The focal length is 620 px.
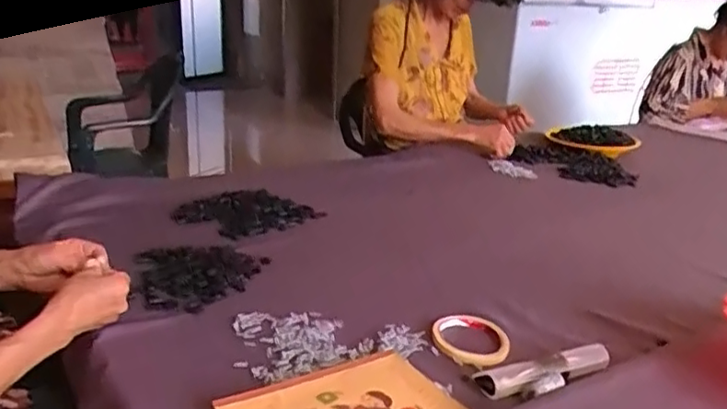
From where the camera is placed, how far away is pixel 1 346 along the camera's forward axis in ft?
1.958

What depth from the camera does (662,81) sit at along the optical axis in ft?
7.955

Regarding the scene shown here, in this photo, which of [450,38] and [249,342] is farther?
[450,38]

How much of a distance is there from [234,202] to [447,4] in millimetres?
921

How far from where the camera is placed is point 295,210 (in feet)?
3.830

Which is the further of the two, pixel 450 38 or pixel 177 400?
pixel 450 38

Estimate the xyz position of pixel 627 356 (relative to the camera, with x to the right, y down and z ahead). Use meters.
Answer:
(0.319, 0.184, 0.746)

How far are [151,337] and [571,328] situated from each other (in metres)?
0.532

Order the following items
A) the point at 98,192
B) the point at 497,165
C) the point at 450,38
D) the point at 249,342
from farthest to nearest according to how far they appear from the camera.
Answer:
the point at 450,38 > the point at 497,165 > the point at 98,192 > the point at 249,342

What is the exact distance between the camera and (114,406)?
0.606 metres

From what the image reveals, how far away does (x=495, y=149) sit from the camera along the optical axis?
1598mm

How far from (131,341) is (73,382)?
0.085 metres

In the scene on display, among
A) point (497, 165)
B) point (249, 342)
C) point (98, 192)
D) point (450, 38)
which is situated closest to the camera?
point (249, 342)

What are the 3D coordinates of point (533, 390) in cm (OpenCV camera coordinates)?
(17.8, 19.5, 64.8)

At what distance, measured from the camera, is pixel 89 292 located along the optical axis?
0.691 meters

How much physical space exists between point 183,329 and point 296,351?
0.153 m

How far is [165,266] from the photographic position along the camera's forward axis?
959mm

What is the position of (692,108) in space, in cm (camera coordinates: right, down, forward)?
(124.4, -36.4, 233.2)

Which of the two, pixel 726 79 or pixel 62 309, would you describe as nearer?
pixel 62 309

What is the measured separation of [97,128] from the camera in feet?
6.598

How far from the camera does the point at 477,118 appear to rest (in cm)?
185.0

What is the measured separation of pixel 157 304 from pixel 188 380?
0.145 m

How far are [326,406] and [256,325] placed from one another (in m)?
0.197
